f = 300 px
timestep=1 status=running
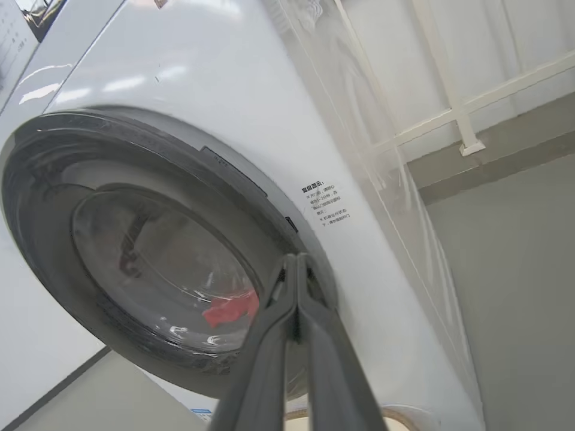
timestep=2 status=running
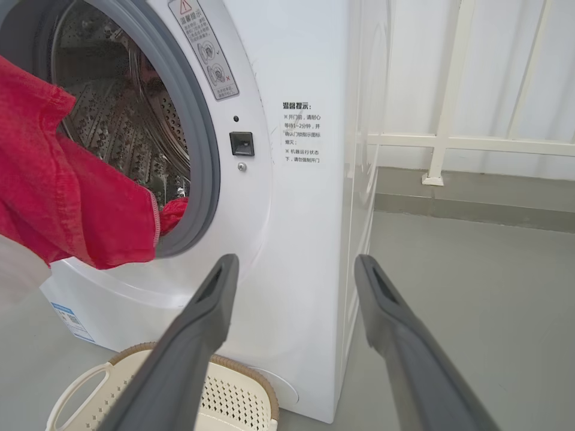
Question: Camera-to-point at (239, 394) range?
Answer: about 43.0 cm

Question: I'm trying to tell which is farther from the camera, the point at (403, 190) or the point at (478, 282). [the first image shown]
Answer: the point at (478, 282)

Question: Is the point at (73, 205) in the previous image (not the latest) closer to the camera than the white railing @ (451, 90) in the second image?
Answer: yes

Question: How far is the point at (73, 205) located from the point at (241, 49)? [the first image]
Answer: about 29.7 cm

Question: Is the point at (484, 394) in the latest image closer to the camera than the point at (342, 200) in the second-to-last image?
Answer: no

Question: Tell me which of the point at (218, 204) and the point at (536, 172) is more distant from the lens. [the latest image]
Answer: the point at (536, 172)

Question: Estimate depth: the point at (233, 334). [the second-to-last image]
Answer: about 47.3 cm

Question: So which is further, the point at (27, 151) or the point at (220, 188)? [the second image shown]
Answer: the point at (220, 188)

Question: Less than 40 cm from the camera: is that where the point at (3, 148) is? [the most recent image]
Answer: yes

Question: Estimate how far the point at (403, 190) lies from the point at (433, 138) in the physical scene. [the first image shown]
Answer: about 69.1 cm

